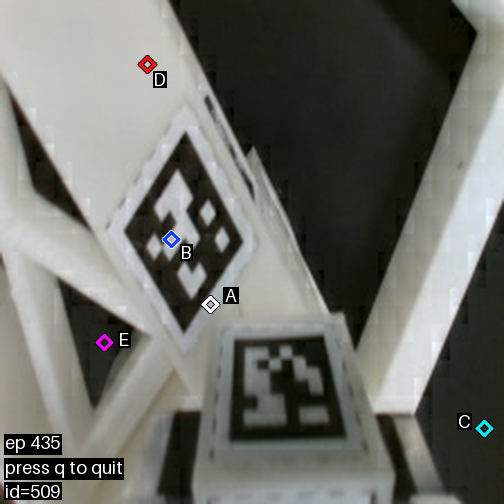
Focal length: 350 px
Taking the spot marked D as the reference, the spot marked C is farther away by 13.1 cm.
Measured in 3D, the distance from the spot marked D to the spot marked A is 3.9 cm.
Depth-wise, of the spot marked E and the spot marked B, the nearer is the spot marked B.
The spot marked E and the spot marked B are 11.7 cm apart.
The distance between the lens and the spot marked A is 9.8 cm.
